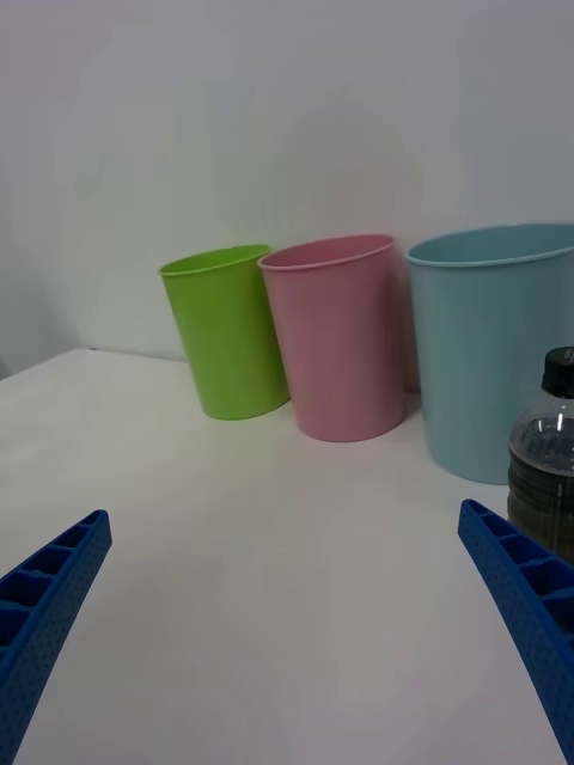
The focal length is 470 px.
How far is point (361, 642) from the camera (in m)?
0.34
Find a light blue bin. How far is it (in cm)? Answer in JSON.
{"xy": [484, 323], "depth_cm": 39.4}
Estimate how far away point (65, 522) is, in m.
0.53
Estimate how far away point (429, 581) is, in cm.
37.3
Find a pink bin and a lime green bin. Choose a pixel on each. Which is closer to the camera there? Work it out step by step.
Pink bin: pixel (335, 319), depth: about 51.1 cm
Lime green bin: pixel (221, 314), depth: about 61.7 cm
Compare the depths: 51.1 < 61.7
Closer: pink bin
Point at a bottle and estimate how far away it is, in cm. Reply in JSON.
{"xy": [541, 476], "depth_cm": 29.4}
